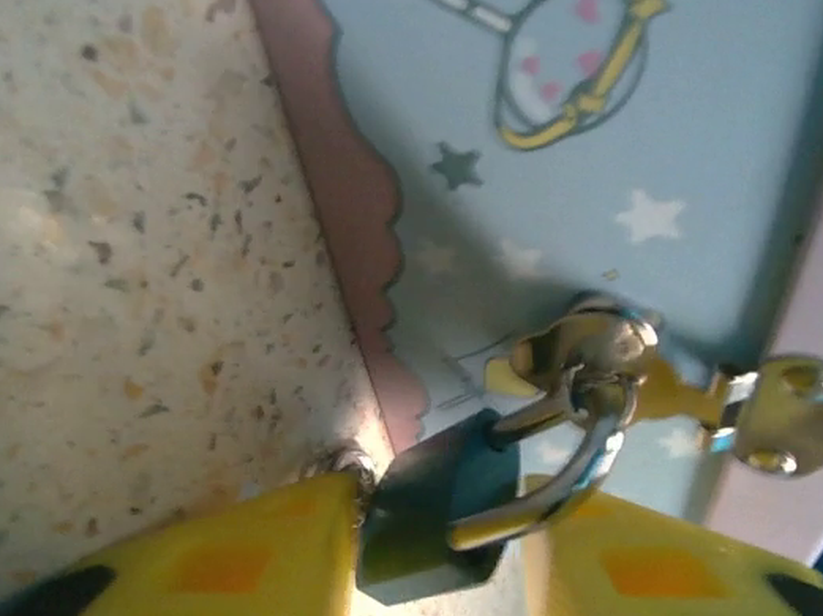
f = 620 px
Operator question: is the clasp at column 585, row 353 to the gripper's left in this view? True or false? False
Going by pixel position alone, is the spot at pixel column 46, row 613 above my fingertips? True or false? False.
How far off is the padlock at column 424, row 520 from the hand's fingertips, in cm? It measures 0.9 cm.
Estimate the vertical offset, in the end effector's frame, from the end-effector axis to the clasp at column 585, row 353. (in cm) The clasp at column 585, row 353 is 2.6 cm up.
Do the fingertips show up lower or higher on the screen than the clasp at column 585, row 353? In the picture, the fingertips appear lower than the clasp at column 585, row 353.
